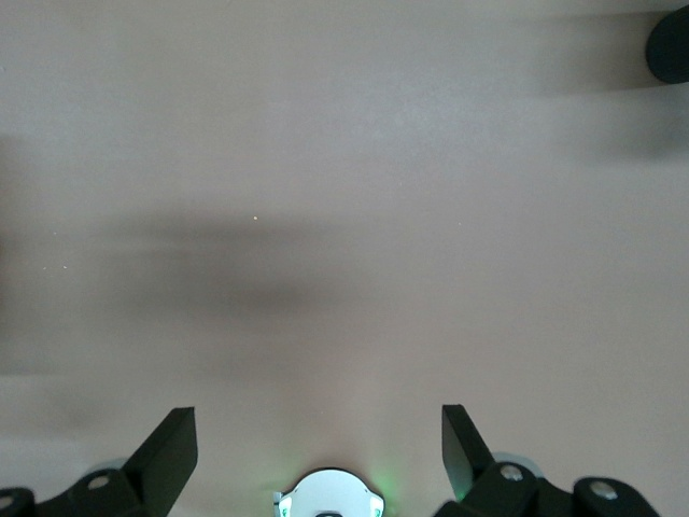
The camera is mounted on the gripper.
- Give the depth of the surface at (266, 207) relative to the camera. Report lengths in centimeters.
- About 63.5 centimeters.
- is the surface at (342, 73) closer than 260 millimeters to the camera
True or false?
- False.
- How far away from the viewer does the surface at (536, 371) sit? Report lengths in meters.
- About 0.695 meters.
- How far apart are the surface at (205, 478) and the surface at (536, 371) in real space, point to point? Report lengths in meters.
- About 0.619 meters.
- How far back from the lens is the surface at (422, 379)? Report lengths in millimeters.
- About 701 millimeters.
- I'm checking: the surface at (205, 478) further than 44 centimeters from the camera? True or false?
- True.
